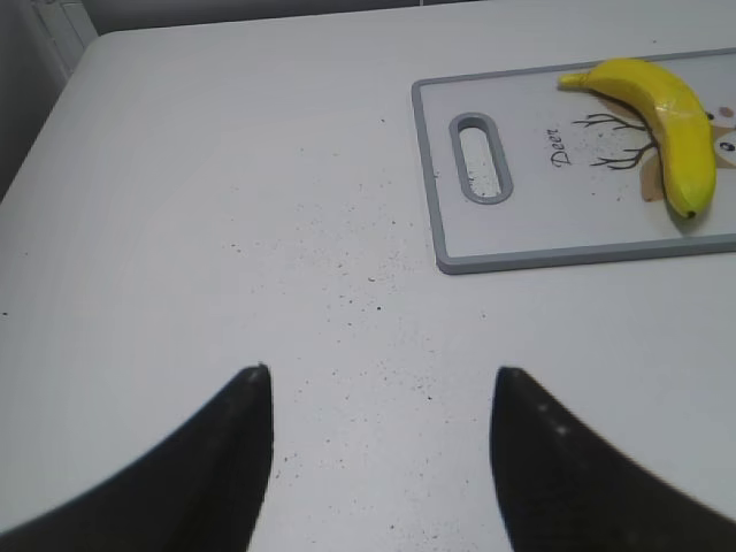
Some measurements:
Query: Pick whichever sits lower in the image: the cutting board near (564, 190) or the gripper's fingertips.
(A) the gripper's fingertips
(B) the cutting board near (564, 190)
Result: (A)
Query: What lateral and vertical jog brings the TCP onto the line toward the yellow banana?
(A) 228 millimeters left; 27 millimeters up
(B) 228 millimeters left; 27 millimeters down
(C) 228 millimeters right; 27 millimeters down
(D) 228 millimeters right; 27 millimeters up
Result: (D)
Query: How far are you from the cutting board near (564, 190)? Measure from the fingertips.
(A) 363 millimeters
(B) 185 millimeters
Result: (A)
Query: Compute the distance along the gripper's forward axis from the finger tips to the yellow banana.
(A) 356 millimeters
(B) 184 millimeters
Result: (A)
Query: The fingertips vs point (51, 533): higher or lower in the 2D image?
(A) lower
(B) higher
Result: (B)
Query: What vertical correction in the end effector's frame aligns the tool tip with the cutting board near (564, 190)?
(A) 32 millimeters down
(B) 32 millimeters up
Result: (A)
